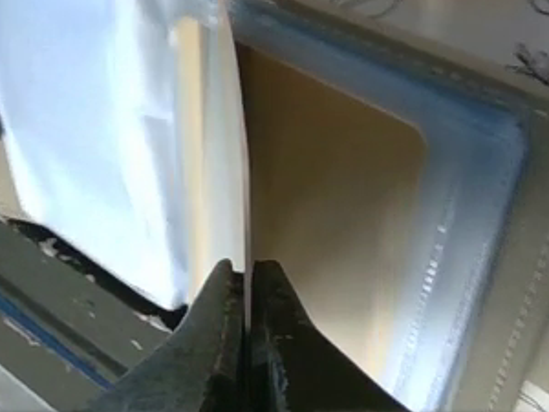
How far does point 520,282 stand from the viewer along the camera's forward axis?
0.136 meters

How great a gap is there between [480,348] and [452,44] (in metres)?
0.060

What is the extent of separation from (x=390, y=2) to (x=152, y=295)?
0.362 feet

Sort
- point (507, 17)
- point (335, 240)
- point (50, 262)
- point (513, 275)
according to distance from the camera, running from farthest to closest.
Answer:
point (50, 262), point (335, 240), point (513, 275), point (507, 17)

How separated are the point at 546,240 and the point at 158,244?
0.301 feet

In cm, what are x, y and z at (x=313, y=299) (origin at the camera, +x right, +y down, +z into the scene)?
(0.8, 2.0, 17.4)

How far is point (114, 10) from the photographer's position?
151 millimetres

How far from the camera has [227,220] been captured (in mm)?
165

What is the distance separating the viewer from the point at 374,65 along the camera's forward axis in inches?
5.06

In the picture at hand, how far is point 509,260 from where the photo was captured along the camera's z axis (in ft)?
0.441

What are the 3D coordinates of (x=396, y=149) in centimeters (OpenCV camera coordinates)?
(2.0, -1.0, 13.5)

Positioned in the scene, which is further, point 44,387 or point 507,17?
point 44,387

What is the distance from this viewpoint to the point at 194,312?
0.118m

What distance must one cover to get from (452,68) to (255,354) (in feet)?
0.176

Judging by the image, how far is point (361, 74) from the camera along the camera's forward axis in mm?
131

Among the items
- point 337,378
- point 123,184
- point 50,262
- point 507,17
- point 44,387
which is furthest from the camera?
point 44,387

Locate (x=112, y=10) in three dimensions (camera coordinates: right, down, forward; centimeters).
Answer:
(-3.1, -3.8, 15.1)

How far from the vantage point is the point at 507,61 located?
0.116m

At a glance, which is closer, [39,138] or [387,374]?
[387,374]

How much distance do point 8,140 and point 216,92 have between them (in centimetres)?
8.6

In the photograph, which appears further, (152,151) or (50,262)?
(50,262)

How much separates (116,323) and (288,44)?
5.92 inches

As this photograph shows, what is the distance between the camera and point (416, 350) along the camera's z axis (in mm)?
161
